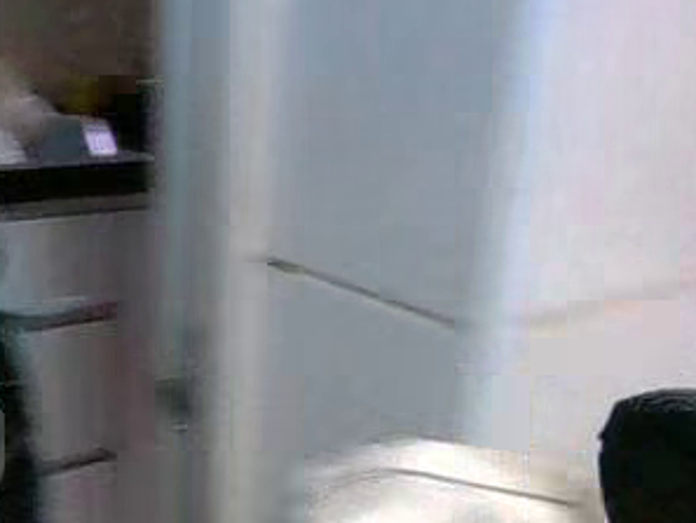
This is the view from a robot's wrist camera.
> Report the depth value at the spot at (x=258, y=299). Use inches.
~16.1 in.
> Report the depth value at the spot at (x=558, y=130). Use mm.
~326 mm.
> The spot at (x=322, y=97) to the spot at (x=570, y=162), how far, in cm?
~9.6 cm.
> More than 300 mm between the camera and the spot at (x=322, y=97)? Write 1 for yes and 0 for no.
1
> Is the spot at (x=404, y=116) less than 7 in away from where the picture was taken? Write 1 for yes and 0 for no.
0
